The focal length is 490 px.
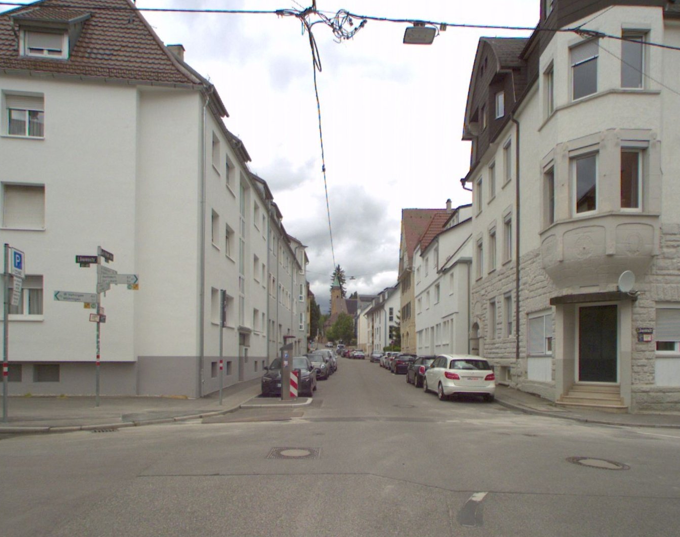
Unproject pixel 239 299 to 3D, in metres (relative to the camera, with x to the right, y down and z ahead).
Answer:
(-4.50, 1.39, 21.57)

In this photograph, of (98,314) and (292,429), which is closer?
(292,429)

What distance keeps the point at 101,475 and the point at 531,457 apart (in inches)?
239

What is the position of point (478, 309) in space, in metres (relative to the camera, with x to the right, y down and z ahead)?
(6.99, 2.12, 25.09)

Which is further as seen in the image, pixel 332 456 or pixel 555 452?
pixel 555 452

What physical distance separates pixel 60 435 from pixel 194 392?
6.50 metres

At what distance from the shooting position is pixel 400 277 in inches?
2332

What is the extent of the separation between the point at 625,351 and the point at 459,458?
925 cm

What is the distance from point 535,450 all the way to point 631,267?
27.9 feet

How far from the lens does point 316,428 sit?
9.22 meters

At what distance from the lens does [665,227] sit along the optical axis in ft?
47.7

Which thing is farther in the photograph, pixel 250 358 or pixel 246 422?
pixel 250 358

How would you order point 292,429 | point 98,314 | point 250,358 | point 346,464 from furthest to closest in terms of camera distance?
point 250,358, point 98,314, point 292,429, point 346,464

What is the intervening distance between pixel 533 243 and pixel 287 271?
81.2 feet

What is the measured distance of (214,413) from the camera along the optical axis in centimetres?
1183

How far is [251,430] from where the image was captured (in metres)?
8.96

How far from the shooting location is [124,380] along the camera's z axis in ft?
49.3

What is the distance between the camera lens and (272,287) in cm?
3236

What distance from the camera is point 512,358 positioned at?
64.3 feet

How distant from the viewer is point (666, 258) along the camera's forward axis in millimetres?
14388

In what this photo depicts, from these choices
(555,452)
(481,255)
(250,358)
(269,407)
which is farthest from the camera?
(481,255)

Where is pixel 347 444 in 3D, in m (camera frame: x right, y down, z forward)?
(0.11, 2.80, 7.57)

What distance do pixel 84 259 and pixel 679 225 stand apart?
1641 cm
